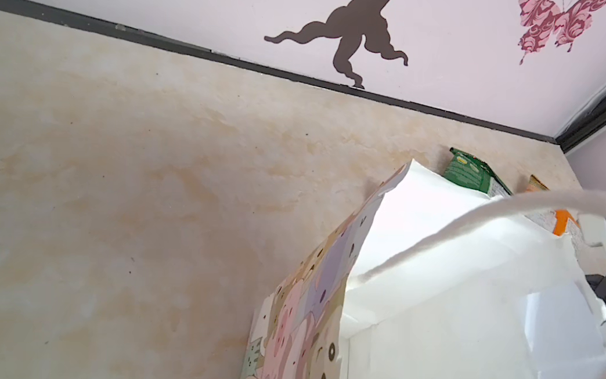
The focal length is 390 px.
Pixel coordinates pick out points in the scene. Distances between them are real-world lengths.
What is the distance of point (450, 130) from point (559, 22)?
0.246 m

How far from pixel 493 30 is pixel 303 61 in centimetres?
32.7

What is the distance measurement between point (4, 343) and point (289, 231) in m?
0.278

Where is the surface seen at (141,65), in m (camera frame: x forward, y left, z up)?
(0.508, 0.205, 0.148)

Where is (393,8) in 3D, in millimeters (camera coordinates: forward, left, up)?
(597, -140, 259)

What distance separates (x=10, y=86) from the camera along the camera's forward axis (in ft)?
1.401

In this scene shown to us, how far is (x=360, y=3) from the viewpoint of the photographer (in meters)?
0.582

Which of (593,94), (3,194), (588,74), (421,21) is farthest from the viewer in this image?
(593,94)

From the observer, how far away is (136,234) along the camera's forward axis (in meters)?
0.395

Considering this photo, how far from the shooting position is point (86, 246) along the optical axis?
1.223 feet

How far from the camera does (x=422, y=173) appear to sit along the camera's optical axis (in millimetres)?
191

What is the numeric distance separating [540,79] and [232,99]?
2.050 ft

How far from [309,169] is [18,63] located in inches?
13.87

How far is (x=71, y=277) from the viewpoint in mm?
354

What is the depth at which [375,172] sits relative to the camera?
576 mm

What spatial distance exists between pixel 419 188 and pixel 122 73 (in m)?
0.430

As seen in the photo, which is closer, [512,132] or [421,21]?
[421,21]

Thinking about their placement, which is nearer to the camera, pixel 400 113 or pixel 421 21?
pixel 421 21

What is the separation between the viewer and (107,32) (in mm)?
533

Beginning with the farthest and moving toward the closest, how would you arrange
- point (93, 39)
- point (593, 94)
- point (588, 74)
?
point (593, 94), point (588, 74), point (93, 39)

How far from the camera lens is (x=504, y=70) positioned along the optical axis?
0.734 m

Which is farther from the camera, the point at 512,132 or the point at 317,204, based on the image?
the point at 512,132

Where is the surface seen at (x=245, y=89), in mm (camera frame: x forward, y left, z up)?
(560, 80, 134)
